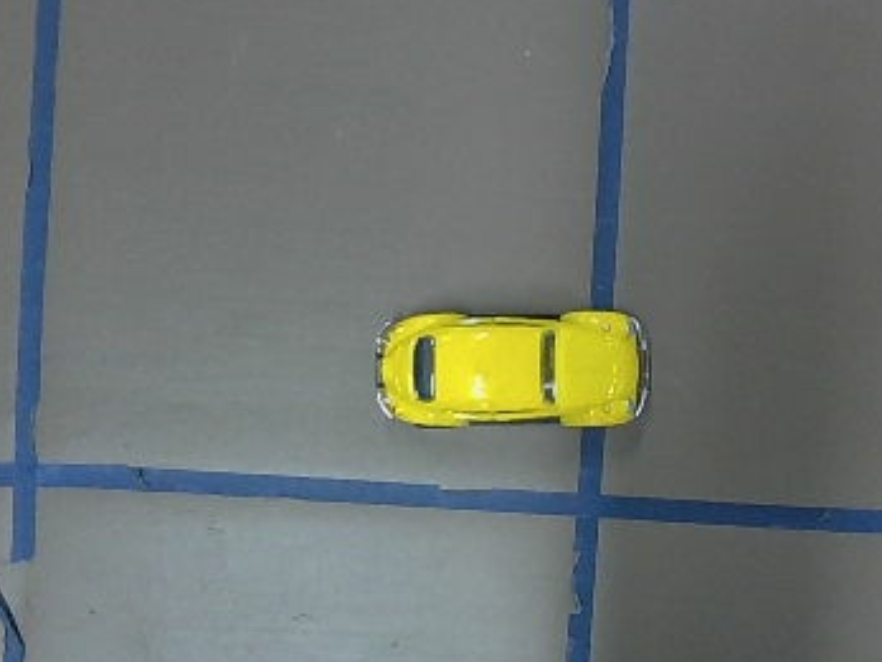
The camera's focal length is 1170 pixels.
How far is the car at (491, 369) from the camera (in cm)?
48.4
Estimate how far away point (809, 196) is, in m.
0.498
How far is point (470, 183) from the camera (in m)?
0.498
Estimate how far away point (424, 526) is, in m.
0.502
